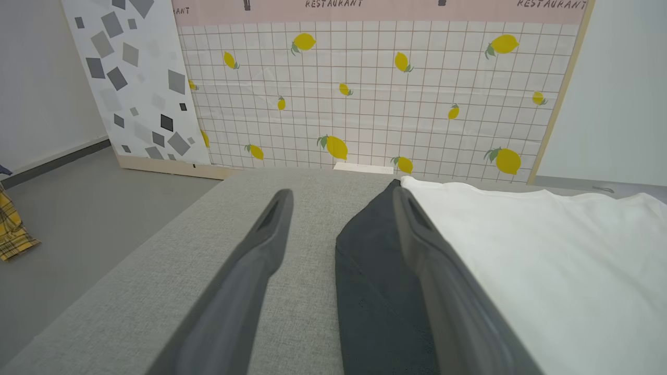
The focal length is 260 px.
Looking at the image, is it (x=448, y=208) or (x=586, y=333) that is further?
(x=448, y=208)

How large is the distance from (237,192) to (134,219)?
2.703 ft

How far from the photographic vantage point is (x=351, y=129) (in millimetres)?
923

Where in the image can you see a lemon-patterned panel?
[365,94]

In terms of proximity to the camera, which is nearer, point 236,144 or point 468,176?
point 468,176

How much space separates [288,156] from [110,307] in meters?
0.823

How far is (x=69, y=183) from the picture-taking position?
121.9 cm

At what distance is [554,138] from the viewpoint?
922 millimetres

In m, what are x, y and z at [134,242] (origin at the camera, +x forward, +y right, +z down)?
(0.847, -0.679, 0.225)

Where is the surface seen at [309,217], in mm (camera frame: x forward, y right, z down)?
(330, -30, 52)

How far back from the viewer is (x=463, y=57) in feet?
2.450

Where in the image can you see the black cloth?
[375,291]

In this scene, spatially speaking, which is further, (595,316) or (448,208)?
(448,208)

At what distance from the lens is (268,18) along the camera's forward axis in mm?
809

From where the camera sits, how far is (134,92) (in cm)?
105.1

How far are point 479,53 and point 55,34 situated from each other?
6.434ft

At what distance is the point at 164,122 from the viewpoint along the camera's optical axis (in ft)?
3.571

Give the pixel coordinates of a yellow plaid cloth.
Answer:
(12,229)

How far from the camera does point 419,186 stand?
1.236 ft

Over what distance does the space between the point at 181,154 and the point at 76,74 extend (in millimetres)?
887
